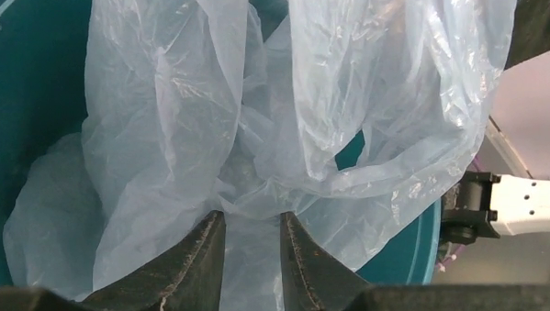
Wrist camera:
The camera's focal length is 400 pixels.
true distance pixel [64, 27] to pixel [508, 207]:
0.474m
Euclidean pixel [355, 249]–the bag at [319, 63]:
0.072m
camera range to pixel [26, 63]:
0.179m
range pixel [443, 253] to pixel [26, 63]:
0.625m
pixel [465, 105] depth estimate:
0.111m
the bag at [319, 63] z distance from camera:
0.109m
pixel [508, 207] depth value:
0.458m
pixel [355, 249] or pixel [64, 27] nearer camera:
pixel [355, 249]
